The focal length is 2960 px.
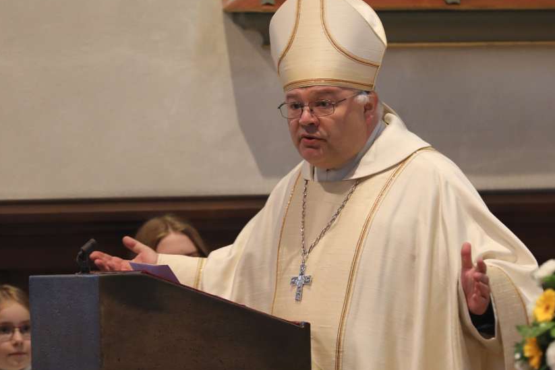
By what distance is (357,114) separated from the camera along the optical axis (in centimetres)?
1017

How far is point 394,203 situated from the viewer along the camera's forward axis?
10.0 meters

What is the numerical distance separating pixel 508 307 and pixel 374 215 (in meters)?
1.01

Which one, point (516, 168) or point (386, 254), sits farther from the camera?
point (516, 168)

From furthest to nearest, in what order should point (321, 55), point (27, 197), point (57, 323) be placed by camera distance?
1. point (27, 197)
2. point (321, 55)
3. point (57, 323)

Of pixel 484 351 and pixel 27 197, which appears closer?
pixel 484 351

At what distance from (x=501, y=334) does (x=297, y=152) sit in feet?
16.0

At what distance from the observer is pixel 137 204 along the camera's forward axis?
44.2ft

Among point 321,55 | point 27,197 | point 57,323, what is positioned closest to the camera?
point 57,323

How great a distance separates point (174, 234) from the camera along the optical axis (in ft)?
40.2

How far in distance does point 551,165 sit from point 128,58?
211 centimetres

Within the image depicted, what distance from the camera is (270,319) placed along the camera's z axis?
341 inches

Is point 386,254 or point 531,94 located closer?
point 386,254

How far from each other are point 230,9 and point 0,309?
2161 millimetres

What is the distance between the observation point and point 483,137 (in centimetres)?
1412

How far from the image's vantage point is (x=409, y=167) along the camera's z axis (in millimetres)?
10204

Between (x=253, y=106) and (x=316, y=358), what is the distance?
13.8ft

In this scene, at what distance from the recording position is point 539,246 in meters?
13.8

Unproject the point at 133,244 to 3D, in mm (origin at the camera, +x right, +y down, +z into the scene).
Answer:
(-502, 206, 10294)

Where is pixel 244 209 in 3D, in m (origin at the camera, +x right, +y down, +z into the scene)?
(-0.15, 0.11, 13.44)

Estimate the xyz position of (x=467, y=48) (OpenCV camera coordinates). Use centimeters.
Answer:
(91, -66, 1414)

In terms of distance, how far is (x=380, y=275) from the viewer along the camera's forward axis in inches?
387

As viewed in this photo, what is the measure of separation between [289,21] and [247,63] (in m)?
3.42
